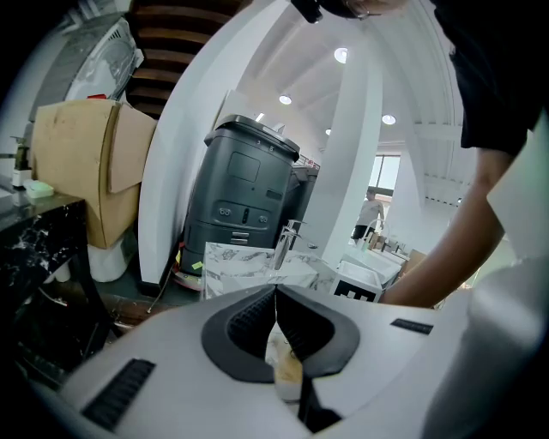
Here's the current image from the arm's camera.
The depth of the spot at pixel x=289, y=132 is 4283 mm.
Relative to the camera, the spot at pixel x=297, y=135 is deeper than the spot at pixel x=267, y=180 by 3641 mm.
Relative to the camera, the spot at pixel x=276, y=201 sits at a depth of 789 mm.
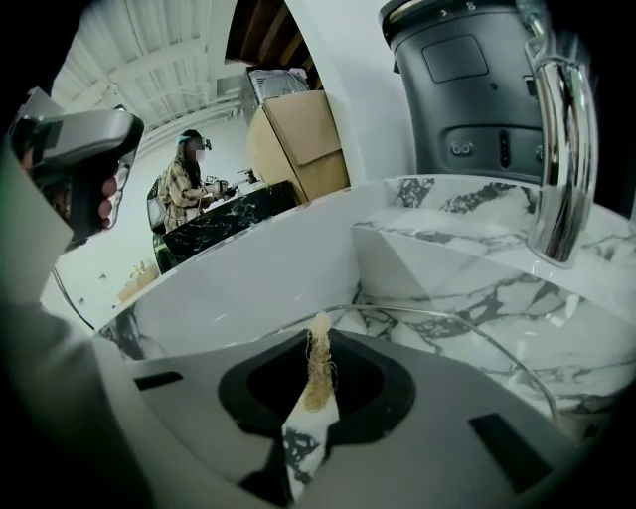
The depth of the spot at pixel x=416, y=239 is 115 mm.
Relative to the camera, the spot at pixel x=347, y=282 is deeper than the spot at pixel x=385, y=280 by 32 mm.
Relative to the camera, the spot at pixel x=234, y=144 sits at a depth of 2221 mm.
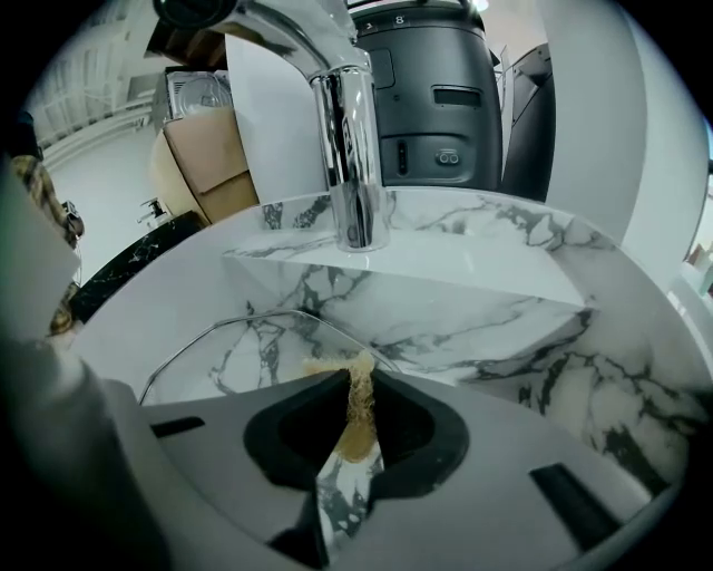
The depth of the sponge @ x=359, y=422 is 94 mm.
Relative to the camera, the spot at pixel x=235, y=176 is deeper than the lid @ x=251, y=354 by 225 mm.
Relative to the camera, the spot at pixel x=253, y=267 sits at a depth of 175 mm.
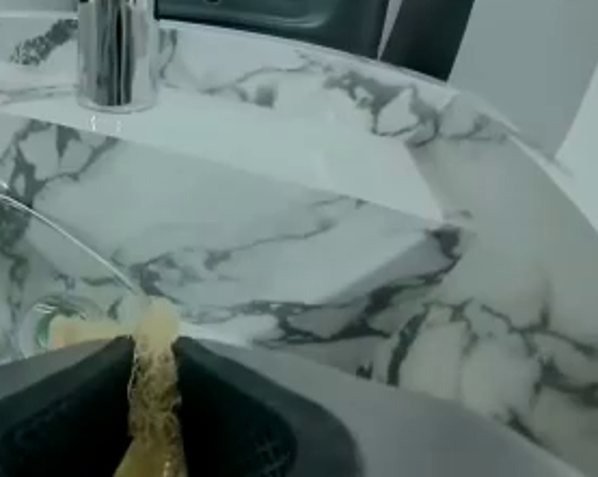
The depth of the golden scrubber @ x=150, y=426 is 99 mm.
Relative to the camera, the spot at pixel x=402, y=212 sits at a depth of 152 mm.
